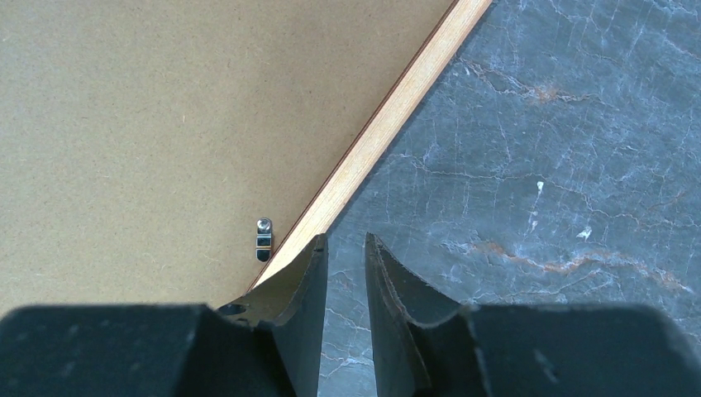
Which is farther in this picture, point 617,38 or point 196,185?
point 617,38

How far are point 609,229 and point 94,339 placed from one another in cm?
28.4

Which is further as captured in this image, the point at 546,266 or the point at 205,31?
the point at 546,266

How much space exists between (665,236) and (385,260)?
0.807ft

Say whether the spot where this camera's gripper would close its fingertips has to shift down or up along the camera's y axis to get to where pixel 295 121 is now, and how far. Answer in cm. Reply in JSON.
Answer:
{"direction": "up", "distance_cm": 5.9}

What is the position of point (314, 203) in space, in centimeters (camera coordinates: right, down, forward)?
(-1.9, 0.2, 19.6)

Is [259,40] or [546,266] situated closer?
[259,40]

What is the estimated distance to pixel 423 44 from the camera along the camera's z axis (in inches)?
7.76

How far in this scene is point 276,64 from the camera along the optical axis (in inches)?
7.26

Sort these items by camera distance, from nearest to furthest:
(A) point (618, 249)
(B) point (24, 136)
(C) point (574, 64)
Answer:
(B) point (24, 136) → (C) point (574, 64) → (A) point (618, 249)

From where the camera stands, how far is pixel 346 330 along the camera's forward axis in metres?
0.22

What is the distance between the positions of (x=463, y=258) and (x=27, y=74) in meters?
0.25

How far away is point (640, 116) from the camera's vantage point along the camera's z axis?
0.23m

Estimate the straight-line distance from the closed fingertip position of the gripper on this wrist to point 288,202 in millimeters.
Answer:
63

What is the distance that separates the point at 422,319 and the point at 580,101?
0.22 metres

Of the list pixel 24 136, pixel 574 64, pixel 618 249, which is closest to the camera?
pixel 24 136

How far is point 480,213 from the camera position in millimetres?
221

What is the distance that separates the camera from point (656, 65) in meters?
0.22

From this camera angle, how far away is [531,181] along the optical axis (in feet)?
0.73

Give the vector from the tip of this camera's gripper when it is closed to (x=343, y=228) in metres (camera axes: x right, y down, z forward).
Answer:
(-0.002, 0.000, 0.060)

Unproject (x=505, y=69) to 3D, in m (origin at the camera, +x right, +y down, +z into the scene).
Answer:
(0.092, -0.077, 0.209)

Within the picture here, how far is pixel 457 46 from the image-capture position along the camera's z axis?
0.661 ft

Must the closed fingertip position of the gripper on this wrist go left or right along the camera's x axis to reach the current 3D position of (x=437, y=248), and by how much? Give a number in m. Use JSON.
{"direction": "right", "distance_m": 0.056}

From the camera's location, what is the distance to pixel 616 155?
0.23 m

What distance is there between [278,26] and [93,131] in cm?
10.8

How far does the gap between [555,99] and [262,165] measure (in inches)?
7.06

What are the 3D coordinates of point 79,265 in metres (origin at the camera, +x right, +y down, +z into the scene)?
(-0.143, 0.034, 0.188)
